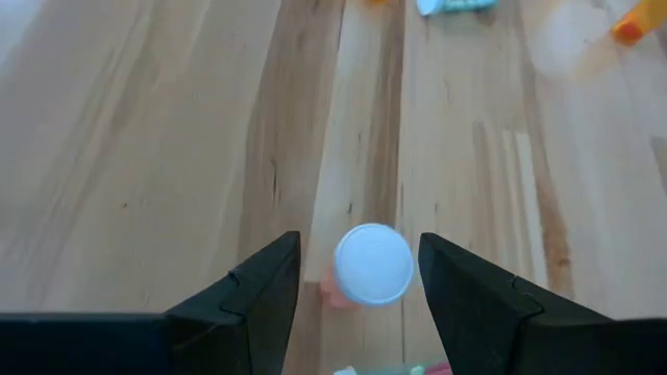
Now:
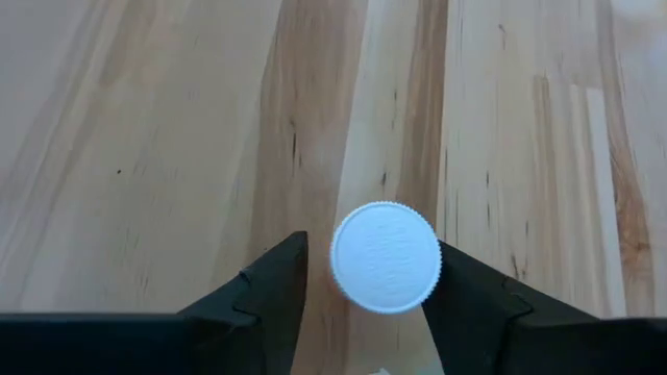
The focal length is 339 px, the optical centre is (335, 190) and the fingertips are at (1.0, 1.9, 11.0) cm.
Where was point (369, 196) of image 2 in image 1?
[338, 223]
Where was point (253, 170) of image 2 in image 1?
[240, 202]
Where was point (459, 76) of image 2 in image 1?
[412, 122]
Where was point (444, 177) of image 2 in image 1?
[400, 207]
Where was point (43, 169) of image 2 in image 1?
[59, 200]
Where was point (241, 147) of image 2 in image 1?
[229, 182]
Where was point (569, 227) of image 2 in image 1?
[504, 247]
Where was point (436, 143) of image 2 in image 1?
[393, 178]
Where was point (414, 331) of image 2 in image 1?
[377, 334]
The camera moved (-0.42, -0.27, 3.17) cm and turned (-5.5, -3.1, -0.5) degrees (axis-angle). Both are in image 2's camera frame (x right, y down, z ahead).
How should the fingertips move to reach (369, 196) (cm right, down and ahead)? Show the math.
Match in image 1: (338, 223)
Lens distortion: small
Without the rotation = (338, 223) rotated by (5.5, 3.1, 0.5) degrees = (356, 190)
Disparity in x = 356 - 369 = -13 px
Pixels from centre = 356 - 335 = 21 px
Depth = (focal length · move right - pixels from centre · move ahead) / disparity = (339 · (-0.42) - 21 · 3.17) / (-13) = (-142.38 - 66.57) / (-13) = -208.95 / (-13) = 16.1 cm
Right of the camera = (x - centre x) · depth / focal length = (369 - 335) · 16.1 / 339 = 1.6 cm
Down from the camera = (y - centre y) · depth / focal length = (196 - 190) · 16.1 / 339 = 0.3 cm
Offset = (right, down, depth) - fingertips = (1.6, 0.3, 16.1) - (1.0, 1.9, 11.0) = (0.6, -1.6, 5.1) cm
Between the fingers? no
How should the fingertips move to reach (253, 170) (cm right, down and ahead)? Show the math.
Match in image 1: (240, 202)
Lens distortion: small
Without the rotation = (240, 202) rotated by (5.5, 3.1, 0.5) degrees = (259, 169)
Disparity in x = 259 - 253 = 6 px, too small to triangulate
Estimated depth ≈ 15.5 cm
Right of the camera = (x - centre x) · depth / focal length = (253 - 335) · 15.5 / 339 = -3.7 cm
Down from the camera = (y - centre y) · depth / focal length = (170 - 190) · 15.5 / 339 = -0.9 cm
Offset = (right, down, depth) - fingertips = (-3.7, -0.9, 15.5) - (1.0, 1.9, 11.0) = (-4.7, -2.8, 4.5) cm
Between the fingers? no
